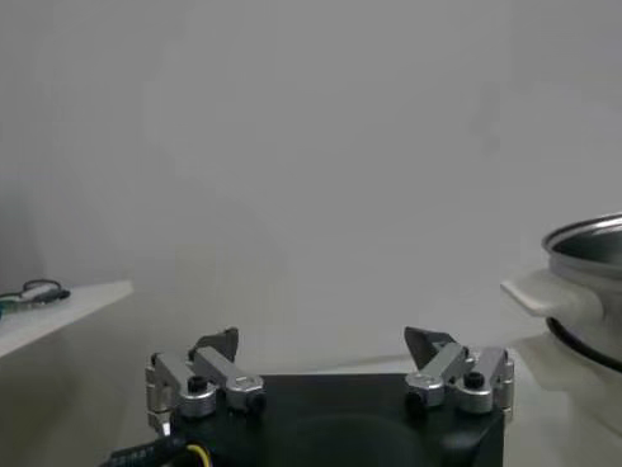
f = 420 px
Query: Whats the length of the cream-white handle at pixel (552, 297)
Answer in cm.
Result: Approximately 7.7 cm
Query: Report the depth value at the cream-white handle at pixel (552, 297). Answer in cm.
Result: Approximately 30.6 cm
